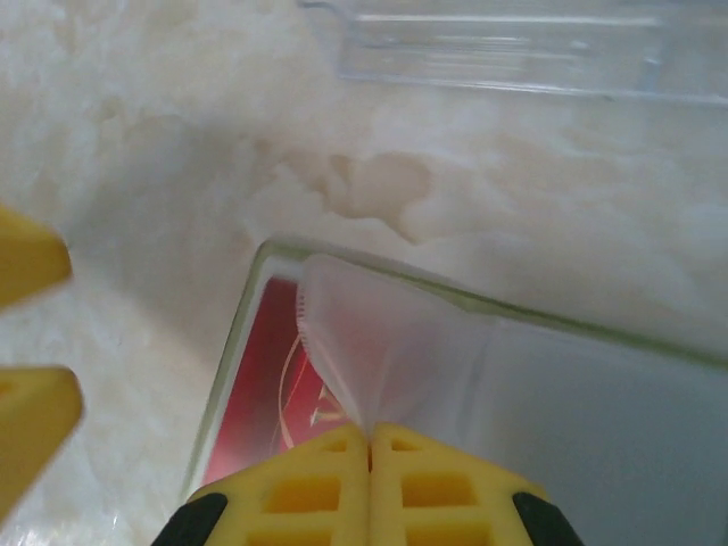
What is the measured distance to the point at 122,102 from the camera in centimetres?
20.9

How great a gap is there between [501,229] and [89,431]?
18.4cm

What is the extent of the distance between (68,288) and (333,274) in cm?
13.9

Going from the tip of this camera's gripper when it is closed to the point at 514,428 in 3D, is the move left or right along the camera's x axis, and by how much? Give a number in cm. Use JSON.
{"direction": "right", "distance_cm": 4.1}

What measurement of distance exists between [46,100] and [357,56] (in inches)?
7.16

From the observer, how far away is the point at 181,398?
0.558ft

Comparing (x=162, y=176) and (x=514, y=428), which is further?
(x=162, y=176)

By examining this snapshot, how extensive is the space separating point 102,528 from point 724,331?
22.2cm

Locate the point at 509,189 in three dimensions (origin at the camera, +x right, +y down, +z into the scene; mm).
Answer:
(43, -26, 134)

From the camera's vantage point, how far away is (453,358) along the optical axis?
0.13 meters

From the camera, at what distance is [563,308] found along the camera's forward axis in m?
0.12

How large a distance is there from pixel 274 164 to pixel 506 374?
111 millimetres

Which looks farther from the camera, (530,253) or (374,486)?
(530,253)

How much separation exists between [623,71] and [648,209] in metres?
0.04

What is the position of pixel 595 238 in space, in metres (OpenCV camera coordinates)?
(0.064, -0.011, 0.122)

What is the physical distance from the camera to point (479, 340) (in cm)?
12.9

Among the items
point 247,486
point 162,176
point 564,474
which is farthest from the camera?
point 162,176

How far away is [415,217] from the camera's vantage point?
144 millimetres

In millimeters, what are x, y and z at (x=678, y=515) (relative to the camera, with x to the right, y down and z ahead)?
(74, 56, 105)

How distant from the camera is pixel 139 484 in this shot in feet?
0.56

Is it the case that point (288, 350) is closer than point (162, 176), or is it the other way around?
point (288, 350)

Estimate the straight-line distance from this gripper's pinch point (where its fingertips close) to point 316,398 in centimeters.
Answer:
4.9

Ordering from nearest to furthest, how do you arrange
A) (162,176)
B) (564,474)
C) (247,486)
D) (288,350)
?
(247,486) → (564,474) → (288,350) → (162,176)

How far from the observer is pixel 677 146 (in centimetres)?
11.8

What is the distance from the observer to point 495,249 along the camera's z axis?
5.22 inches

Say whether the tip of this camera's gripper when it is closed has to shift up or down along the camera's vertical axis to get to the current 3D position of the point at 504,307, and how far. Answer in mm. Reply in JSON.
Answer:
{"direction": "up", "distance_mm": 27}

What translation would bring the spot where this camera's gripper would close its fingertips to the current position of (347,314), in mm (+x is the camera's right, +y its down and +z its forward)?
(-6, -24, 49)
